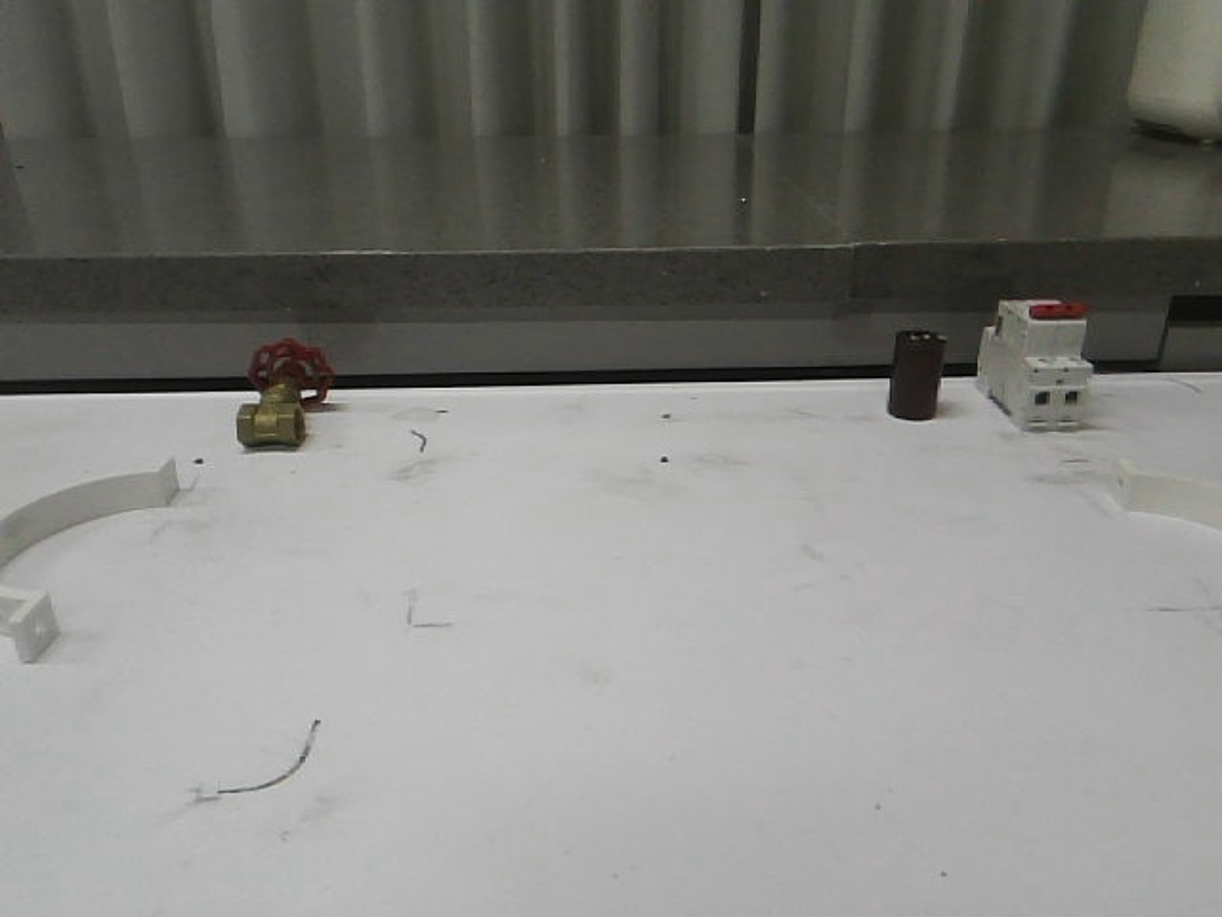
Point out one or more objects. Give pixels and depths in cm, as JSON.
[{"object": "brass valve red handwheel", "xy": [293, 375], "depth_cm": 60.0}, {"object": "grey stone counter", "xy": [125, 222], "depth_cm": 132.6}, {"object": "white container on counter", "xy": [1175, 79], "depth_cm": 101.4}, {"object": "dark brown cylindrical capacitor", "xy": [917, 358], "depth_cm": 57.5}]
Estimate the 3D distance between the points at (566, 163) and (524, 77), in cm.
13.5
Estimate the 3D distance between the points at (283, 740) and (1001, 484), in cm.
38.8
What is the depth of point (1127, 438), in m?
0.569
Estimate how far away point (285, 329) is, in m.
0.649
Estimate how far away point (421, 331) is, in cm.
65.1
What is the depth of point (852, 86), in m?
1.202
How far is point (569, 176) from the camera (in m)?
1.234
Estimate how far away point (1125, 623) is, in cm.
39.6
